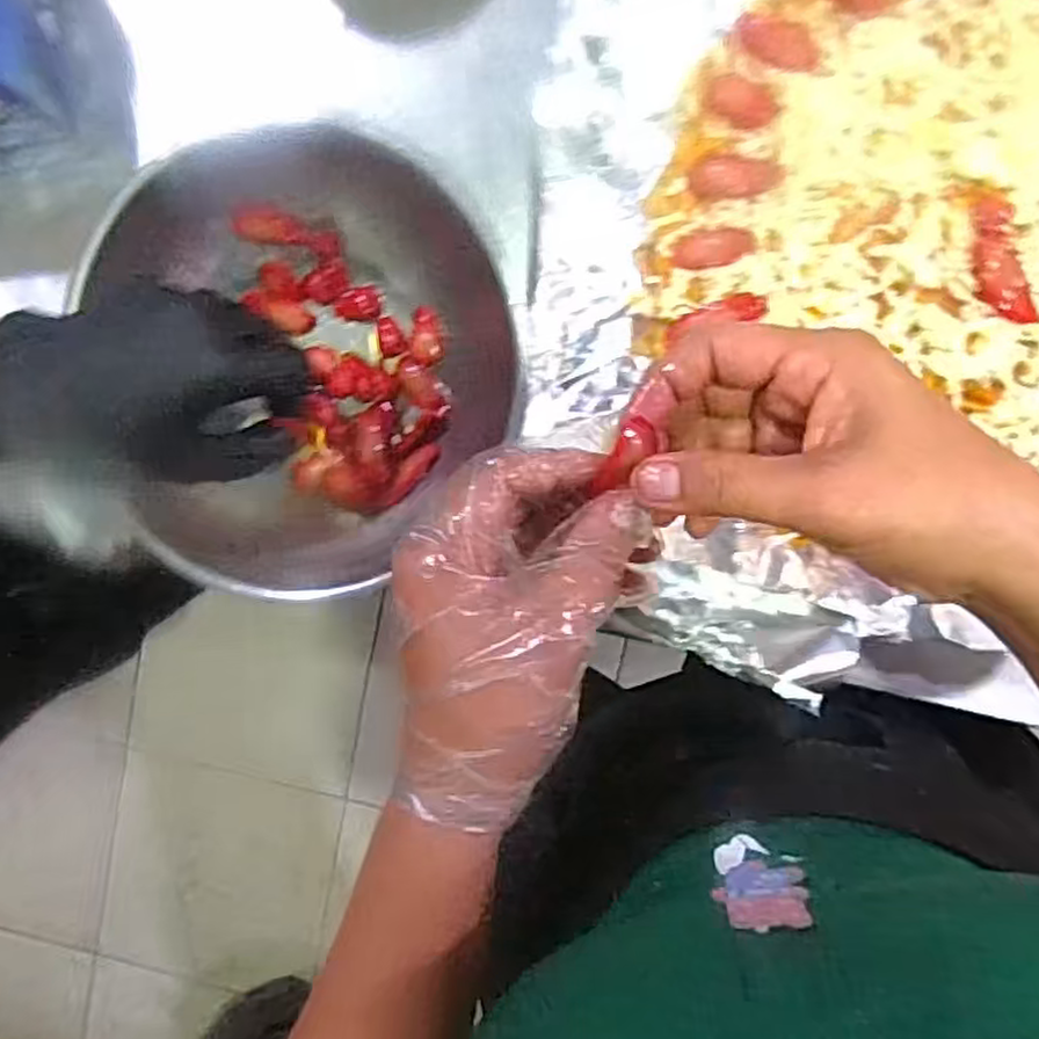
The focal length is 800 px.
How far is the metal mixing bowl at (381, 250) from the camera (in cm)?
41.0
